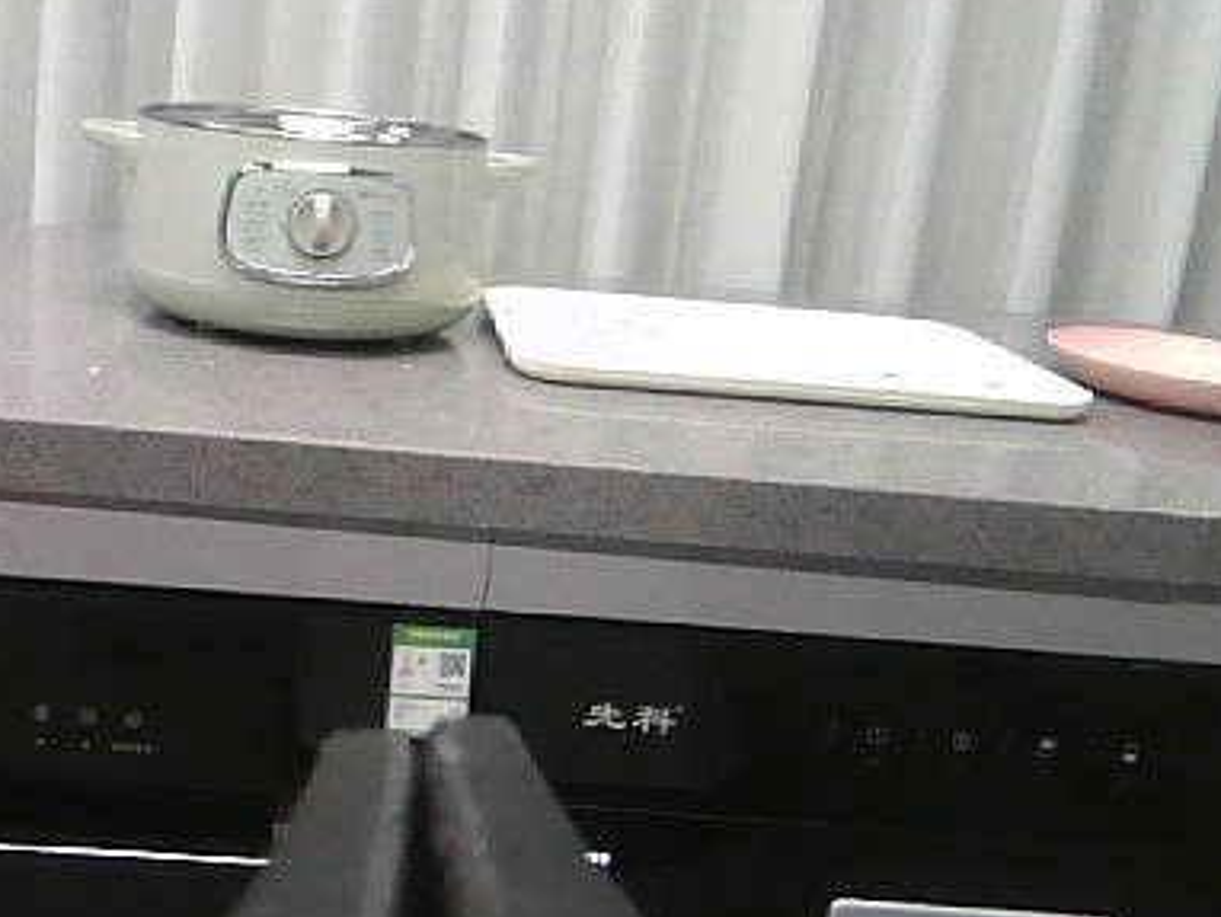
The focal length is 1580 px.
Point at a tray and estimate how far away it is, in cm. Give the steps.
Position in the image: (784, 349)
Edge pixels: (494, 332), (1054, 374)
Span in the image = √((1054 − 494)² + (374 − 332)²) = 562 px
Actual span ≈ 39.0 cm
Depth = focal length × actual span / span in the image = 1580 × 39.0 / 562 = 109.6 cm
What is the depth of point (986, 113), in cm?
143.8
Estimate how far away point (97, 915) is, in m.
0.869
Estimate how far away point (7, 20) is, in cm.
141.4
